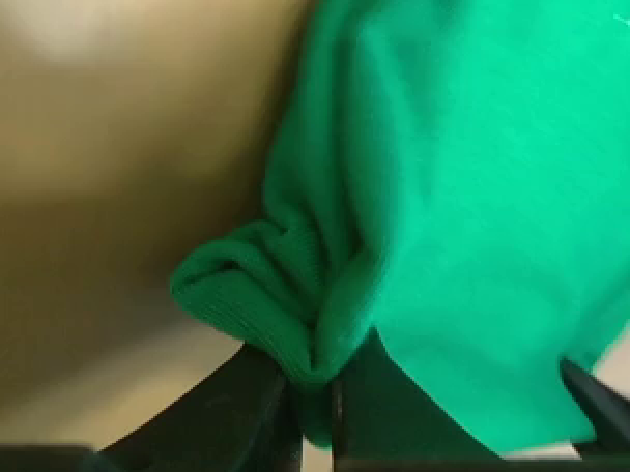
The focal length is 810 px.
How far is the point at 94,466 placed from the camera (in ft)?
0.130

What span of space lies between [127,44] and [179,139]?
0.020 m

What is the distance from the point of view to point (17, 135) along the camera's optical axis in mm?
102

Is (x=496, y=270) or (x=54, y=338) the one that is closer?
(x=54, y=338)

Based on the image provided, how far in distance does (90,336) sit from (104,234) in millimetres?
20

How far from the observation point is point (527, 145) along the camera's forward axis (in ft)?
0.597

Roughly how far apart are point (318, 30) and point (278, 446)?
0.065 meters

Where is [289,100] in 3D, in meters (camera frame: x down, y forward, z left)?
(-0.022, 0.133, 0.004)

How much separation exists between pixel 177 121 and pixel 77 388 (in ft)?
0.164

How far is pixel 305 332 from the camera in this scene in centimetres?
12.2

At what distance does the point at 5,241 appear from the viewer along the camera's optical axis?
110 millimetres

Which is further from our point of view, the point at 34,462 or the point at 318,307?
the point at 318,307

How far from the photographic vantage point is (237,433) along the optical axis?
0.083m

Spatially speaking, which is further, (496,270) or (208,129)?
(496,270)

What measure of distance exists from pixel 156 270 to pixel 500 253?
9.7cm

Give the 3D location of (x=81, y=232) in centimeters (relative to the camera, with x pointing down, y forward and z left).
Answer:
(-0.1, 11.9, 3.4)

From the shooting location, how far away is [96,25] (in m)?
0.100

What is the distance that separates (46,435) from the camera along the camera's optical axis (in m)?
0.139

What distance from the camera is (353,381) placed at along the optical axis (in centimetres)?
9.9

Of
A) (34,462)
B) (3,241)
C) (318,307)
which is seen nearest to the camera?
(34,462)

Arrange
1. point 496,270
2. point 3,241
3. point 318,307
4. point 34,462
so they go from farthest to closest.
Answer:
point 496,270, point 318,307, point 3,241, point 34,462

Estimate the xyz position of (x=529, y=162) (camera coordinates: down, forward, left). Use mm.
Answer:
(-17, 187, -50)
